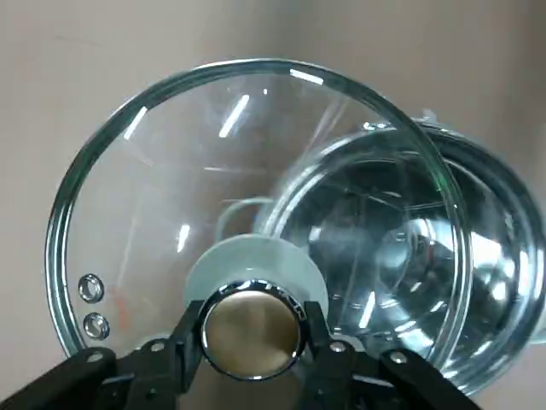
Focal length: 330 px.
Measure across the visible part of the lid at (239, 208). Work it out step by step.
Physical size: about 22.3 cm
Edges: (55, 203), (463, 216)
Apparent size = sqrt((463 - 55)^2 + (216 - 203)^2) = 408 px
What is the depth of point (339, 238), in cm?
23.0
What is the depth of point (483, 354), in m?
0.238
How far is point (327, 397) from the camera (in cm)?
7.7
